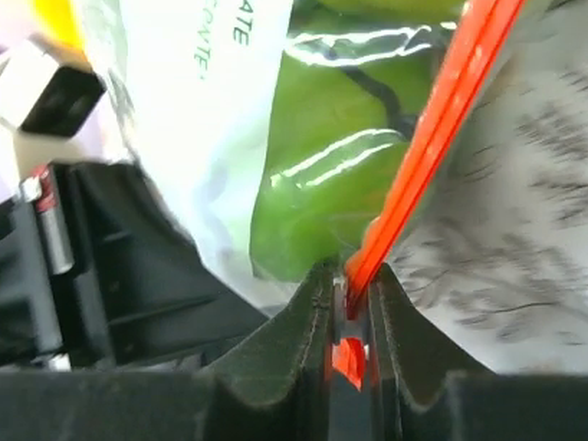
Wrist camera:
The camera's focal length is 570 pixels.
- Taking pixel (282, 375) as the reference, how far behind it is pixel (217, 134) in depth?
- 58 millimeters
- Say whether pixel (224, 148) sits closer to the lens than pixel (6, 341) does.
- yes
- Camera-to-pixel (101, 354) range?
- 266 millimeters
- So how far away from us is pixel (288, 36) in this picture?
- 113 millimeters
